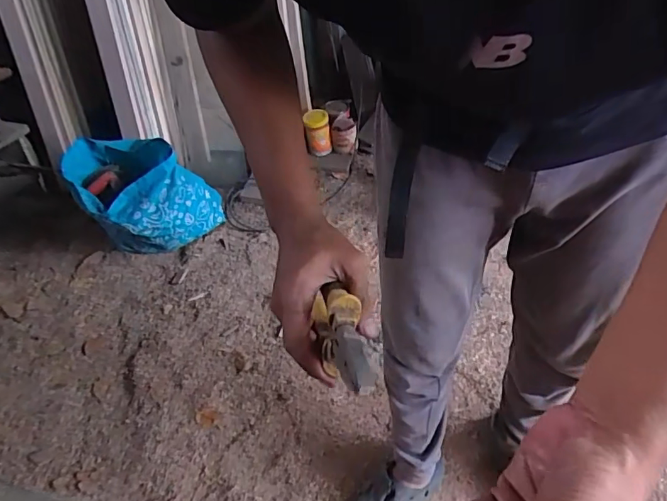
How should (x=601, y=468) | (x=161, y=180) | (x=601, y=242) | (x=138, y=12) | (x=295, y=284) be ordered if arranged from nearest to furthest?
1. (x=601, y=468)
2. (x=295, y=284)
3. (x=601, y=242)
4. (x=161, y=180)
5. (x=138, y=12)

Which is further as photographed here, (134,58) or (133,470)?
(134,58)

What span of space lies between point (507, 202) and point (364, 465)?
0.719 m

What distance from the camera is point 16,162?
67.98 inches

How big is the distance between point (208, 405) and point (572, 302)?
35.01 inches

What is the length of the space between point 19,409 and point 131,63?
1.077m

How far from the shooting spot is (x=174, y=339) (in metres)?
1.368

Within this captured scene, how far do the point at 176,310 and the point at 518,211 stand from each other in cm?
112.6

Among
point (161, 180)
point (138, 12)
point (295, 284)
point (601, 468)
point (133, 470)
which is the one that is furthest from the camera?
point (138, 12)

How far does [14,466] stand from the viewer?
1.116m

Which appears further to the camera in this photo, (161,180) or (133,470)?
(161,180)

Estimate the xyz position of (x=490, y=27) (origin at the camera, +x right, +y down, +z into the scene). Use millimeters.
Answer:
(84, -119, 262)

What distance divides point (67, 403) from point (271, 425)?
20.69 inches

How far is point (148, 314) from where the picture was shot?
4.724ft

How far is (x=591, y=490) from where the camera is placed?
0.777 ft

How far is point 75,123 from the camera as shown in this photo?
1767 mm

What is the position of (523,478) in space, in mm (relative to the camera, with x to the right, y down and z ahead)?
(113, 136, 292)

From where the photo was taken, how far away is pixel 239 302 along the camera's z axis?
4.780 ft

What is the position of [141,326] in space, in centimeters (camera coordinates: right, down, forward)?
(-54.9, 21.6, 140.1)

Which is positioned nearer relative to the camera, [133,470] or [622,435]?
[622,435]

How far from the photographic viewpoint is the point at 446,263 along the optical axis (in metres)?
0.658

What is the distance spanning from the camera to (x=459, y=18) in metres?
0.264

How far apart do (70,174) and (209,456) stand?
93.2cm
